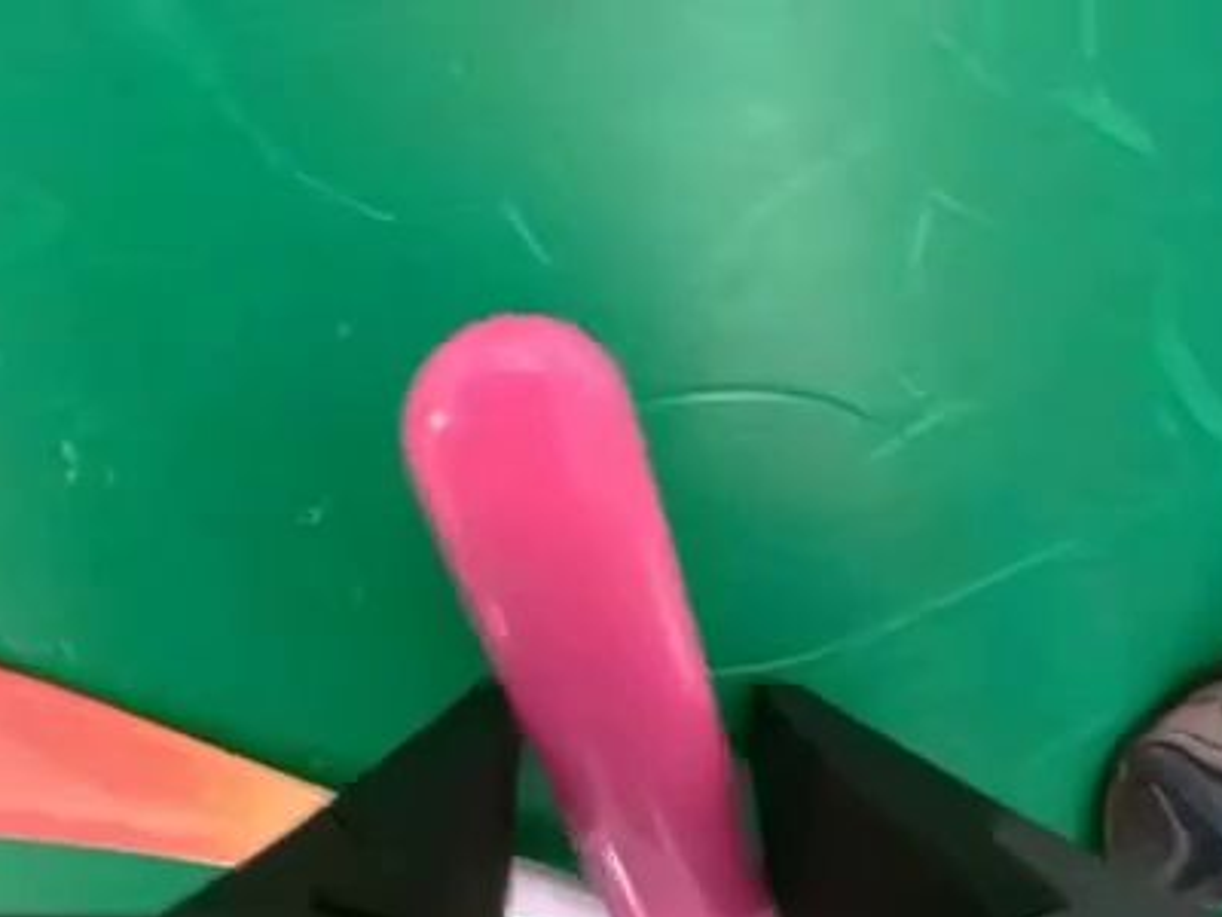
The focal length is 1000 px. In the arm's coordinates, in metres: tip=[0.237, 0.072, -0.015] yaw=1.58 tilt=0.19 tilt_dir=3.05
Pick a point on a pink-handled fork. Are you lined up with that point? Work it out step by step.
Pink-handled fork: at (591, 661)
Where the gripper would land: (647, 724)
Gap right in the picture ≈ -0.008 m
Gap up in the picture ≈ 0.012 m
Picture right, in the arm's axes = (cos(yaw), sin(yaw)) = (cos(1.58), sin(1.58)) = (-0.009, 1.000)
Picture up, in the arm's axes = (-sin(yaw), cos(yaw)) = (-1.000, -0.009)
Move = gap right × picture right + gap up × picture up = -0.008 × (-0.009, 1.000) + 0.012 × (-1.000, -0.009) = (-0.012, -0.008) m
Goal = tip + move = (0.237, 0.072) + (-0.012, -0.008) = (0.225, 0.064) m
Length of the move = √((-0.012)² + (-0.008)²) = 0.014 m
Lined up (within 0.02 m)? 0.014 < 0.02, so yes
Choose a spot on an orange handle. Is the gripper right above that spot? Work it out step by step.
Orange handle: at (13, 759)
Where the gripper would land: (647, 724)
Gap right in the picture ≈ -0.063 m
Gap up in the picture ≈ 0.001 m
Picture right, in the arm's axes = (cos(yaw), sin(yaw)) = (cos(1.58), sin(1.58)) = (-0.009, 1.000)
Picture up, in the arm's axes = (-sin(yaw), cos(yaw)) = (-1.000, -0.009)
Move = gap right × picture right + gap up × picture up = -0.063 × (-0.009, 1.000) + 0.001 × (-1.000, -0.009) = (0.000, -0.063) m
Goal = tip + move = (0.237, 0.072) + (0.000, -0.063) = (0.237, 0.009) m
Length of the move = √(0.000² + (-0.063)²) = 0.063 m
Lined up (within 0.02 m)? 0.063 ≥ 0.02, so no
